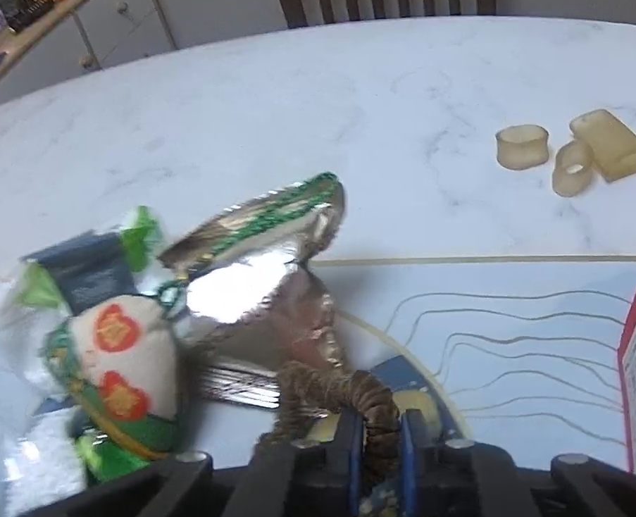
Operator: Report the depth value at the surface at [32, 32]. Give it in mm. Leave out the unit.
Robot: 789
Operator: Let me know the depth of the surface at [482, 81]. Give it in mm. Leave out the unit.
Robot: 353
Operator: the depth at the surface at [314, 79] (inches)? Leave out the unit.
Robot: 15.9
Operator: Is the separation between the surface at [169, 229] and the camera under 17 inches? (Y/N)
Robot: Y
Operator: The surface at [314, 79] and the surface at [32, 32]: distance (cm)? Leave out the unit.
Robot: 70.5
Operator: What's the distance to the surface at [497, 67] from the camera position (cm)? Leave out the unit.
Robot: 36.2
